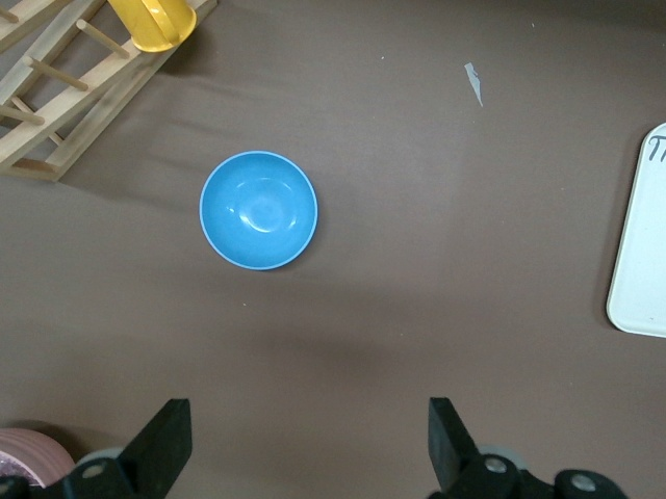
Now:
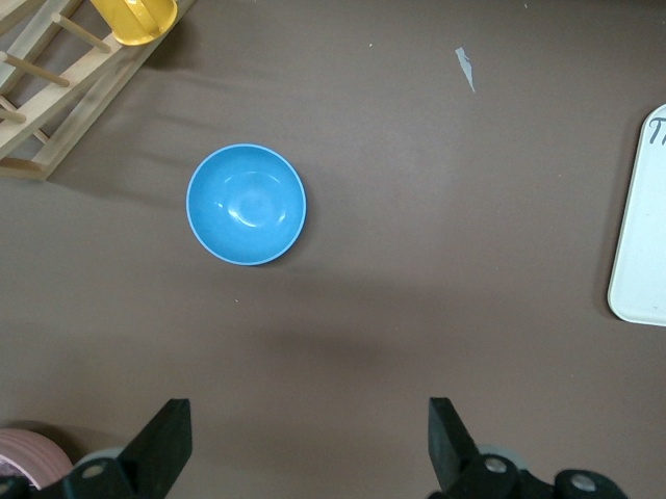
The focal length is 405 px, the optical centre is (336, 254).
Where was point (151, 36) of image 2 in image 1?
[170, 44]
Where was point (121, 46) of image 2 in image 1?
[139, 52]
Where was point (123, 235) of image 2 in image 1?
[133, 237]
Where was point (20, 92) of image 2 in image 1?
[35, 93]
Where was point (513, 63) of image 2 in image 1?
[520, 80]
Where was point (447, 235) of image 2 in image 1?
[453, 244]
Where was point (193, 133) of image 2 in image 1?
[206, 139]
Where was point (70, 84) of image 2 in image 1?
[88, 88]
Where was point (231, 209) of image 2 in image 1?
[242, 214]
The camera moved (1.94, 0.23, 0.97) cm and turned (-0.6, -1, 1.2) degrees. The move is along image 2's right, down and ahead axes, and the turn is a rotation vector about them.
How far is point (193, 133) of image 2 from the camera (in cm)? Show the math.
Match in image 1: (206, 139)
Lens distortion: small
Without the rotation = (206, 139) rotated by (0.6, 1, -1.2) degrees = (211, 138)
Shift in x = 211 - 193 = 18 px
Pixels from centre = 211 - 336 = -125 px
Depth = (focal length * move right - pixels from centre * move ahead) / shift = (405 * 1.94 - (-125) * 0.97) / 18 = (785.7 - (-121.25)) / 18 = 906.95 / 18 = 50.4 cm
